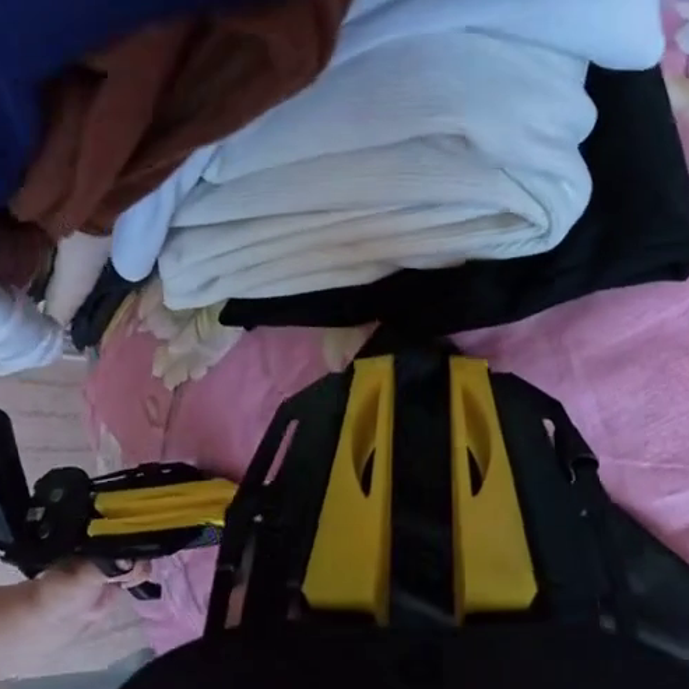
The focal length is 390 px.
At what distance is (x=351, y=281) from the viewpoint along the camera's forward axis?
21.7cm

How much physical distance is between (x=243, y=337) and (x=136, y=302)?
203mm

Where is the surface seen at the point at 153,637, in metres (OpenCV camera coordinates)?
(-0.269, 0.368, 0.400)

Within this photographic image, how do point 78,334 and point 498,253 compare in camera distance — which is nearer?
point 498,253

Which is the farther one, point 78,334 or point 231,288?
point 78,334

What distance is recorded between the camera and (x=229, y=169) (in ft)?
0.622

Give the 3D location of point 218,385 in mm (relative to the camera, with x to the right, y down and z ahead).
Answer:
(-104, 32, 317)

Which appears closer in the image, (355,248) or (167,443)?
(355,248)

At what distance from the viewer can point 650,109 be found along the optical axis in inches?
4.73

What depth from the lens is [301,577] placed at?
0.062m

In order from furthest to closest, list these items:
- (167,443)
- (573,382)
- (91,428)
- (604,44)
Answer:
1. (91,428)
2. (167,443)
3. (573,382)
4. (604,44)

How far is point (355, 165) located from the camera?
159 millimetres

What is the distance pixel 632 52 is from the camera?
10.2 centimetres

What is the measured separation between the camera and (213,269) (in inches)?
9.49

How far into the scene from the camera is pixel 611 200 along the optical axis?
134 mm

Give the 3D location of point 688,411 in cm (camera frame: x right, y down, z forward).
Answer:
(14.9, 2.9, 12.6)

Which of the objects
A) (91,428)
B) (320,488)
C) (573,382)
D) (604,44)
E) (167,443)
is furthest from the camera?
(91,428)

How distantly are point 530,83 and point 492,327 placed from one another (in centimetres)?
11.5

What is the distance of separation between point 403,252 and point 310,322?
8.7 cm

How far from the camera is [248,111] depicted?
10.8 cm

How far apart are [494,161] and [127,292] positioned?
1.469 feet

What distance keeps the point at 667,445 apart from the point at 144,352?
442 millimetres

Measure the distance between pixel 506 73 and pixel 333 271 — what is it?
133mm
